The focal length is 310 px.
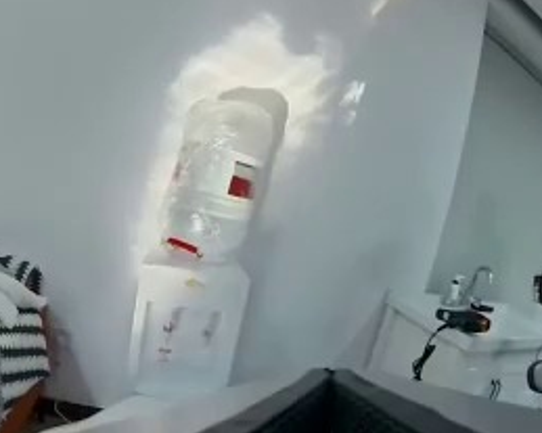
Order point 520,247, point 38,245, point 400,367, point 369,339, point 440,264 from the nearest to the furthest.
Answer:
point 38,245, point 400,367, point 369,339, point 440,264, point 520,247

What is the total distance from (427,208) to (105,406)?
164.1cm

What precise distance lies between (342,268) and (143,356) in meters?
0.819

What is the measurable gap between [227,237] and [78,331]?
0.696 meters

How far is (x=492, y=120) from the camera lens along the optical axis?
5.269 feet

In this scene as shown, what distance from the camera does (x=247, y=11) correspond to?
108.5 cm

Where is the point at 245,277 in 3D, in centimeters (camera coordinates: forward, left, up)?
(92.5, 7.6, -17.8)

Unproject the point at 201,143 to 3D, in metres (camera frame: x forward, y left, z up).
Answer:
(0.865, 0.193, 0.201)

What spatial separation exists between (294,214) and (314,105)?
1.431 feet

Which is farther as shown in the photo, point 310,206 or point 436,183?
point 436,183

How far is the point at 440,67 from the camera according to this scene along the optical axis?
1310 mm

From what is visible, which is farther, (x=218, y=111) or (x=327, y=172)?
(x=327, y=172)

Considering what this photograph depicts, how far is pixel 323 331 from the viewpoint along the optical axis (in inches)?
51.31

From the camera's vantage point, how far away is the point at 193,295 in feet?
2.794

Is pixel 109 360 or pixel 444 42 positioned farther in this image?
pixel 444 42

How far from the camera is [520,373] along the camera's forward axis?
41.73 inches

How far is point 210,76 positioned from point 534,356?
1834mm

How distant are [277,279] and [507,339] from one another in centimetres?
94.3

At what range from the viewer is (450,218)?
157.1 cm

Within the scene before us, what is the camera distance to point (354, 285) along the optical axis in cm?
131.3

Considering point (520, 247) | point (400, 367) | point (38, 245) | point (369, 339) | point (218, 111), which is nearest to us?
point (218, 111)

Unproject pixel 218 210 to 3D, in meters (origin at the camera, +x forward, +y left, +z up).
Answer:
(0.876, 0.145, 0.017)

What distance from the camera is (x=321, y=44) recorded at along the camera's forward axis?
1.166m
